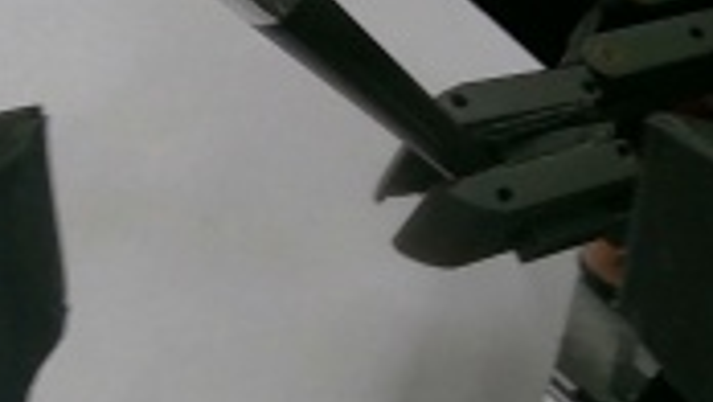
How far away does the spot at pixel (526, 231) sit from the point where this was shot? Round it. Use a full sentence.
Seen from the camera, the spot at pixel (526, 231) lies at a depth of 16 cm.
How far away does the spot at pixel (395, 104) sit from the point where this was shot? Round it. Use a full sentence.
Seen from the camera, the spot at pixel (395, 104) lies at a depth of 13 cm.
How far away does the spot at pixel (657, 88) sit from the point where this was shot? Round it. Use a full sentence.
Seen from the camera, the spot at pixel (657, 88) lies at a depth of 19 cm.
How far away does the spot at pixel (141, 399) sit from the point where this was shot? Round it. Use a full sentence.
Seen from the camera, the spot at pixel (141, 399) lies at a depth of 23 cm.
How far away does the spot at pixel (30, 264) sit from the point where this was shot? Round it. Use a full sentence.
Seen from the camera, the spot at pixel (30, 264) lies at a depth of 10 cm.
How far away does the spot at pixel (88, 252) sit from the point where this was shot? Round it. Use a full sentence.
Seen from the camera, the spot at pixel (88, 252) lies at a depth of 25 cm.
